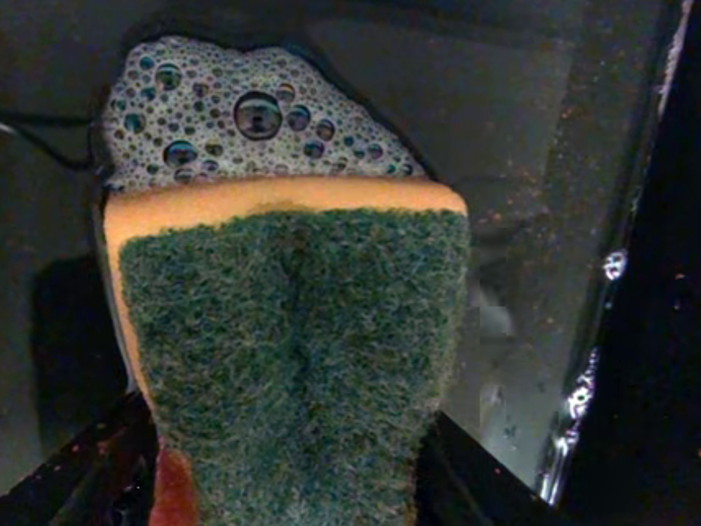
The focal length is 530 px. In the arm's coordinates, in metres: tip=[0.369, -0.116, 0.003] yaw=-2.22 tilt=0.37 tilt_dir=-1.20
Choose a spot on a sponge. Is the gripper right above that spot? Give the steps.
Sponge: at (295, 351)
Where the gripper would land: (269, 423)
Error right in the picture ≈ 0.000 m
Error up in the picture ≈ 0.019 m
Picture right, in the arm's axes = (cos(yaw), sin(yaw)) = (cos(-2.22), sin(-2.22)) = (-0.605, -0.797)
Picture up, in the arm's axes = (-sin(yaw), cos(yaw)) = (0.797, -0.605)
Move = error right × picture right + error up × picture up = 0.000 × (-0.605, -0.797) + 0.019 × (0.797, -0.605) = (0.015, -0.011) m
New position = tip + move = (0.369, -0.116) + (0.015, -0.011) = (0.384, -0.127) m
Length of the move = √(0.015² + (-0.011)²) = 0.019 m
Lined up (within 0.02 m)? 0.019 < 0.02, so yes
